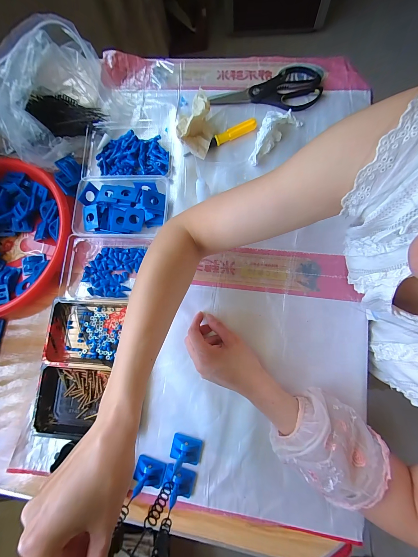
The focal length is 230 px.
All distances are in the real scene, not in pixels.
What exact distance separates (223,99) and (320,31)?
7.536 ft

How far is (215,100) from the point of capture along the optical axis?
479 millimetres

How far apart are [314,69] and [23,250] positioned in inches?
26.93

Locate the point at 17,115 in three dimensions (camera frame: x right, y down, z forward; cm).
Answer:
(-33.3, -28.4, 40.7)

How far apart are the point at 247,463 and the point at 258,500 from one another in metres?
0.049

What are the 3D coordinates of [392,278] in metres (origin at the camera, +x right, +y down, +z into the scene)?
(0.188, 0.000, 0.241)

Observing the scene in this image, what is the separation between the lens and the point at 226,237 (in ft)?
0.976

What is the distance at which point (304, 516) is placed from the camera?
332 millimetres

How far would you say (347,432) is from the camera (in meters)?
0.292

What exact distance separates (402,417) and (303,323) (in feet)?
1.206

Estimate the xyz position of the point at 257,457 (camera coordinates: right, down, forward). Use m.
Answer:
(0.072, 0.265, 0.348)

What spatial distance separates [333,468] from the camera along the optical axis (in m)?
0.269

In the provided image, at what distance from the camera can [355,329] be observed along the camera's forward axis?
375 mm

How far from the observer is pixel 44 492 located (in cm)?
19.5

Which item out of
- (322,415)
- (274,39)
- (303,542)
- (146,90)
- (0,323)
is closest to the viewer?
(322,415)

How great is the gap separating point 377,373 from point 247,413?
0.723 feet

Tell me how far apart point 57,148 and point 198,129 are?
27.4 centimetres

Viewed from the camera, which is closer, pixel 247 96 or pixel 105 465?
pixel 105 465

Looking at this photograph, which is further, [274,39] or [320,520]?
[274,39]

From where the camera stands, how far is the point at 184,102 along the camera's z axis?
0.486 metres

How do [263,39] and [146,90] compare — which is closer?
[146,90]

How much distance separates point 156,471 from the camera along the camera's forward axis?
0.355 m

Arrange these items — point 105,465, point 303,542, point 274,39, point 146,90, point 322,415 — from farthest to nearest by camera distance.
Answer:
point 274,39
point 146,90
point 303,542
point 322,415
point 105,465
